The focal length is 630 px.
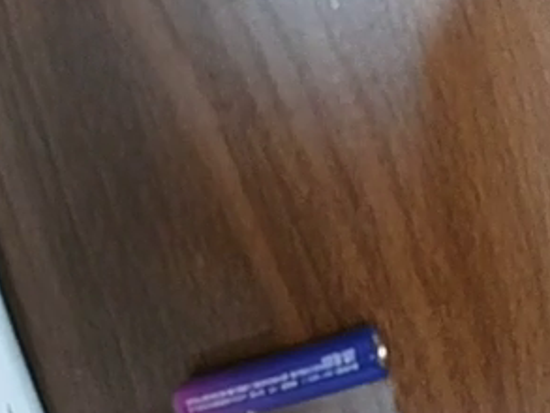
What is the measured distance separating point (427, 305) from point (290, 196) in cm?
3.2

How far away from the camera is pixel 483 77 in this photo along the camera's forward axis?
0.328ft

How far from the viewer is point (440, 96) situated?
10.2 cm

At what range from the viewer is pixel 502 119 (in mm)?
101

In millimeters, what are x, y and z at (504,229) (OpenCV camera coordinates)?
(40, 4, 106)

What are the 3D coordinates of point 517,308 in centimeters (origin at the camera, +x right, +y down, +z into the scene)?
(4.4, 1.8, 10.8)

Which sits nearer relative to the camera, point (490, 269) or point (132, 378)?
point (490, 269)

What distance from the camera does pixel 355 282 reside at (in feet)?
0.38

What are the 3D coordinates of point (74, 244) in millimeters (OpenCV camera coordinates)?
(-42, 8, 127)

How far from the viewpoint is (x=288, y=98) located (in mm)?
109

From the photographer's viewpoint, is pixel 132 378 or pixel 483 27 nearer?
pixel 483 27

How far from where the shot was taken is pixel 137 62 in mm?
113

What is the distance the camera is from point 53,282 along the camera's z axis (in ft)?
0.43

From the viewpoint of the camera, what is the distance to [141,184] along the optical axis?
0.393 feet

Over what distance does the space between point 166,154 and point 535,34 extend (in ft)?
0.23

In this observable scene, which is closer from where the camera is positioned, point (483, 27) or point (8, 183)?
point (483, 27)

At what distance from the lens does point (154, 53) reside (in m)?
0.11

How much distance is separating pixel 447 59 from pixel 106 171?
0.221ft

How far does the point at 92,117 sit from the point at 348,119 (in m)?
0.05
